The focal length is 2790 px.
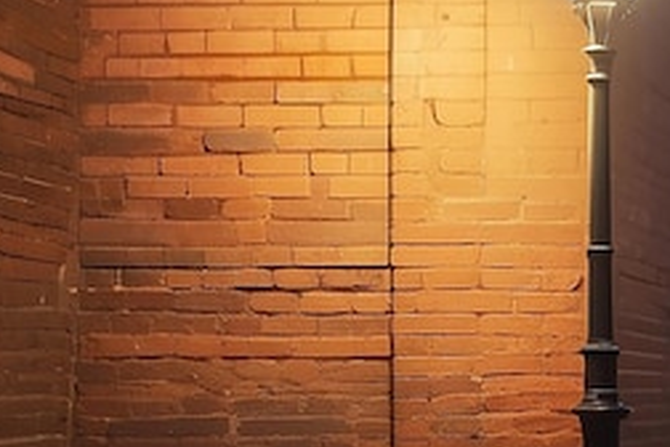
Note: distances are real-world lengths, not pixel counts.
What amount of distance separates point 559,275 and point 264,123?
4.26 ft

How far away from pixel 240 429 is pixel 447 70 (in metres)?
1.62

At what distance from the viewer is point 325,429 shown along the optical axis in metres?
10.9

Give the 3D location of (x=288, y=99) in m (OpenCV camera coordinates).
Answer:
(-0.18, -0.48, 10.95)

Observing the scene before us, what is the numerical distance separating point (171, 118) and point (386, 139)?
845 mm

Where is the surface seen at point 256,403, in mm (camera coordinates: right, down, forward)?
(-305, 698, 10856)

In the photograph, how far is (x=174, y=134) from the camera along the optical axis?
1090 cm

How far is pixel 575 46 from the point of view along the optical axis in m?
11.0

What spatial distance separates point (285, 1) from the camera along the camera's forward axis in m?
11.0

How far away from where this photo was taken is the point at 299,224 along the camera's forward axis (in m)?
10.9

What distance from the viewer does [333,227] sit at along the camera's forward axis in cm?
1090

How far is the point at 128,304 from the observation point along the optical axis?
10.8 m

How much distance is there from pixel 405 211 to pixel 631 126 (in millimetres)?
1498

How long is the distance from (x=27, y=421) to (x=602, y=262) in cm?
220

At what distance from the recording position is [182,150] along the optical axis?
1090 centimetres

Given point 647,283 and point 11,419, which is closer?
point 11,419

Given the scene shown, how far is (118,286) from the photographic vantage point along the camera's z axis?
35.5ft

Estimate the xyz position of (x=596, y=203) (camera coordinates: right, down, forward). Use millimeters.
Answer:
(970, -74, 10302)

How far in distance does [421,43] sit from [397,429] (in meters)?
1.51
